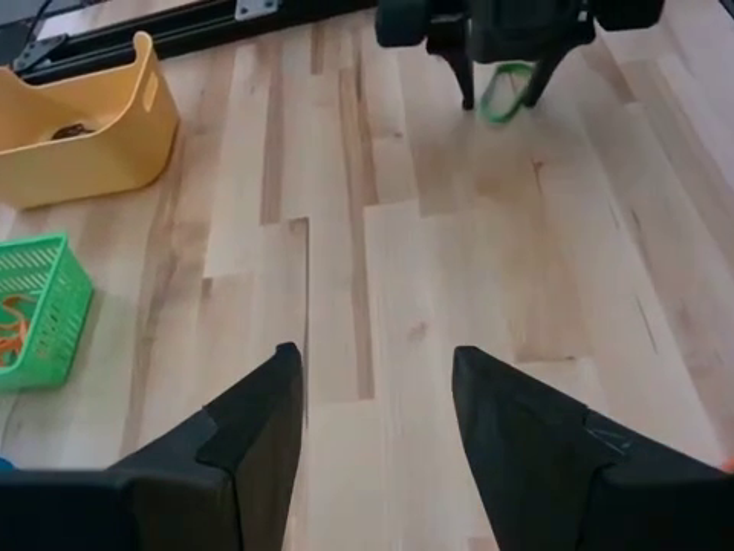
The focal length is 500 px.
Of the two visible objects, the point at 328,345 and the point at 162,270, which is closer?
the point at 328,345

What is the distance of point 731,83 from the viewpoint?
1.284 ft

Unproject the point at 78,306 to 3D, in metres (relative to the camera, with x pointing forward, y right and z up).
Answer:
(0.372, -0.227, -0.025)

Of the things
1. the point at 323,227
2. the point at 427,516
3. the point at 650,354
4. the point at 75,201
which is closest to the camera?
the point at 427,516

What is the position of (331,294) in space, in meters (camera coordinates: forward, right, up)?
(0.354, -0.026, -0.014)

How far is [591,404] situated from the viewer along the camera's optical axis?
285mm

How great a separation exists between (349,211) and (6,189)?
1.056ft

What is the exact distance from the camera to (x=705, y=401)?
0.902ft

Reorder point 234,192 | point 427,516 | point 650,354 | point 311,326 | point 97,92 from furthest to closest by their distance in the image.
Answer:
point 97,92 → point 234,192 → point 311,326 → point 650,354 → point 427,516

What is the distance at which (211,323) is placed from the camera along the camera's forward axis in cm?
35.9

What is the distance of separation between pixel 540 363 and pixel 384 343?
0.10 m

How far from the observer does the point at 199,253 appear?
398 mm

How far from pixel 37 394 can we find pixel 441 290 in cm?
30.8

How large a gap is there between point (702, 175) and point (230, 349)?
1.141 feet

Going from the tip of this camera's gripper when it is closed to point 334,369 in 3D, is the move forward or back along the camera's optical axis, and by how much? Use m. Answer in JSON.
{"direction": "forward", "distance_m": 0.213}

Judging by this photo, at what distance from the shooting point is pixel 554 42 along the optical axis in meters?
0.31

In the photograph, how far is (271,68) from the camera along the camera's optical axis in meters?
0.52

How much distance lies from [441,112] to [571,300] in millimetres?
204

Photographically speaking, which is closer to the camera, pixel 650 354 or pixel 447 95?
pixel 650 354

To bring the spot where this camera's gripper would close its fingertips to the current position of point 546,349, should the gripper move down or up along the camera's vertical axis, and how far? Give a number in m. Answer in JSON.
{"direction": "down", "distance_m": 0.025}

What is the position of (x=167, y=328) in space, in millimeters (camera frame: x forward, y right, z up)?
(364, -151, -40)

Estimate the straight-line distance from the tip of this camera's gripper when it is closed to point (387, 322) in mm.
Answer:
226

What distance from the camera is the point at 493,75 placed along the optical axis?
446 mm

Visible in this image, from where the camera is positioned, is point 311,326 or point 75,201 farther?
point 75,201

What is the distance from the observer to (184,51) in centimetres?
56.3

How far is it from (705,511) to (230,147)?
0.47 metres

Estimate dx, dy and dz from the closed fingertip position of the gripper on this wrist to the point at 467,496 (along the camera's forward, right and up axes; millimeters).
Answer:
(160, 51, -100)
